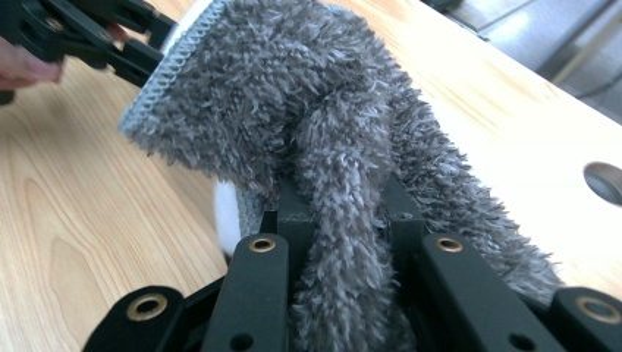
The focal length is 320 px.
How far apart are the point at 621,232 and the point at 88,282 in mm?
395

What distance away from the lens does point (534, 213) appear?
0.258 m

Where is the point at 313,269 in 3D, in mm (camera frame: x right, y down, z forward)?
(1, 22, 76)

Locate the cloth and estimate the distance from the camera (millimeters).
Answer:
(323, 147), 86 millimeters

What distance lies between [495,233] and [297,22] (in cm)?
8.6

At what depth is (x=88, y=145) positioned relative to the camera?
0.255 metres

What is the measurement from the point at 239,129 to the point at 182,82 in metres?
0.021

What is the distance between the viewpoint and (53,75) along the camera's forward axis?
0.611 feet

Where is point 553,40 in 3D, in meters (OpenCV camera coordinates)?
(1.200, -0.667, 1.559)

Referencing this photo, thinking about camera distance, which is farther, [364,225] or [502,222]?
[502,222]

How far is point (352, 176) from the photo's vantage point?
3.17 inches

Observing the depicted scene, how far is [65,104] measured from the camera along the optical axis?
276 millimetres

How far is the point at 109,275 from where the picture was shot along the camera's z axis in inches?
8.02

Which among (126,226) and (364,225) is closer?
(364,225)

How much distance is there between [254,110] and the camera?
9.3 centimetres

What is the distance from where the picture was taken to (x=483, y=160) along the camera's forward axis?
0.284 metres

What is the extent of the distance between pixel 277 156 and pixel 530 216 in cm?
24.9
